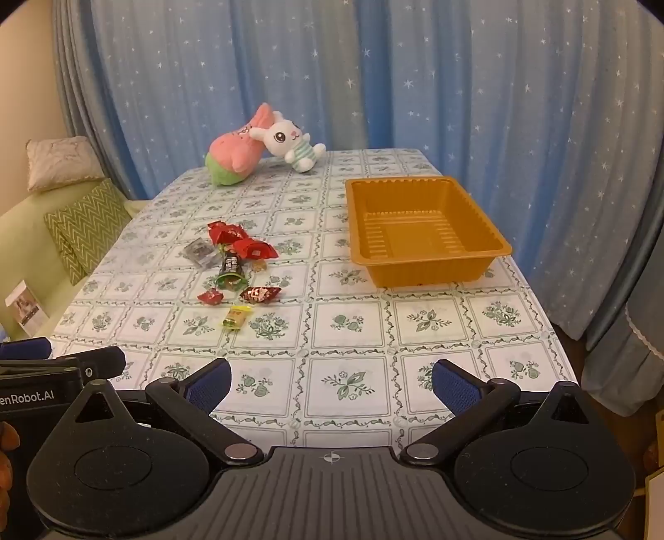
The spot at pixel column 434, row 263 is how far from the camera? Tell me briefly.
Estimated at 36.6 cm.

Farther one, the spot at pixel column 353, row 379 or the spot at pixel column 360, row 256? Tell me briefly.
The spot at pixel column 360, row 256 is farther.

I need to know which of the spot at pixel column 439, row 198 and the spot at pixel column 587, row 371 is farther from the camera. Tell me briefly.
I'd go with the spot at pixel column 587, row 371.

